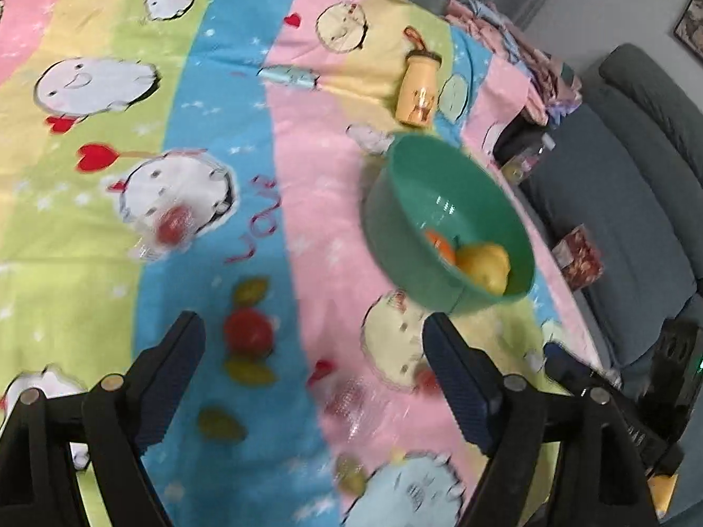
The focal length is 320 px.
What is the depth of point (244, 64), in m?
0.452
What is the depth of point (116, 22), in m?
0.330
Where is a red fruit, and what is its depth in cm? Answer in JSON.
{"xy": [247, 332], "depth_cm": 19.3}
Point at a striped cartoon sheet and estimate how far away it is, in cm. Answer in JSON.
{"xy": [124, 62], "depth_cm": 34.1}
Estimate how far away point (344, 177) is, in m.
0.365
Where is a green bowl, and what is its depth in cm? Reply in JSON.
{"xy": [429, 184], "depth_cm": 38.6}
